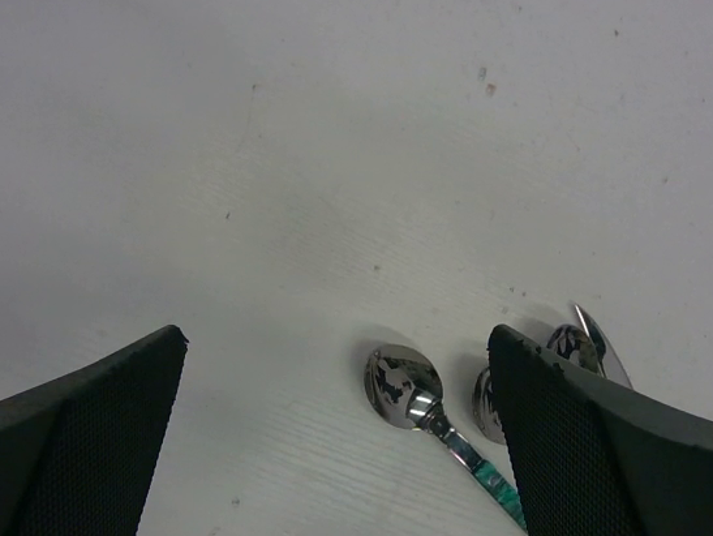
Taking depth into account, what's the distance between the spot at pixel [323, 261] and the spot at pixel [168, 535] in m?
0.173

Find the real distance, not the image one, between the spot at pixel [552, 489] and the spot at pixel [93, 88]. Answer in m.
0.291

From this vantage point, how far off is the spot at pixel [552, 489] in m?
0.099

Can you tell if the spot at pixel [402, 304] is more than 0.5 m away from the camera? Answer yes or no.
no

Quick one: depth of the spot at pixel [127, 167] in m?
0.277

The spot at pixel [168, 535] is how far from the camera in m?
0.272

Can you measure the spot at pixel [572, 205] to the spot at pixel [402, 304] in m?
0.128

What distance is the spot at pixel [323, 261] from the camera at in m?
0.294

